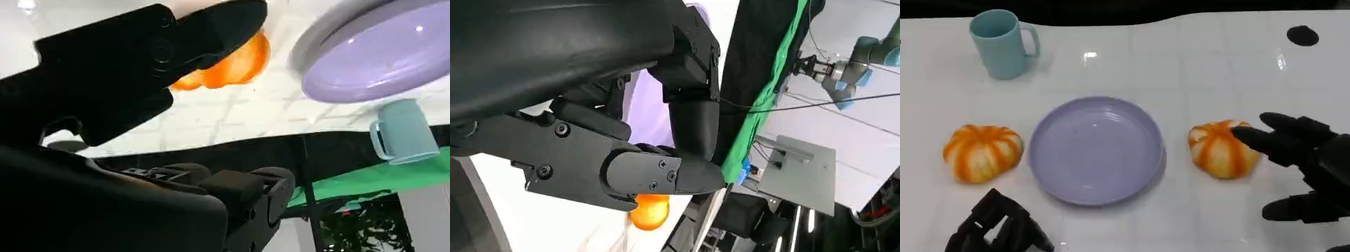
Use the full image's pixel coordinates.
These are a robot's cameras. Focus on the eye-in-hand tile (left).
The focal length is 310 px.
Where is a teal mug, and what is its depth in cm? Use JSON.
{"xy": [401, 134], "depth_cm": 49.9}
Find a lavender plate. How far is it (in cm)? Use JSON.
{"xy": [397, 43], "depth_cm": 32.1}
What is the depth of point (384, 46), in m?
0.32
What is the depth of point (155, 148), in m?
0.57
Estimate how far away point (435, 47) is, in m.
0.34
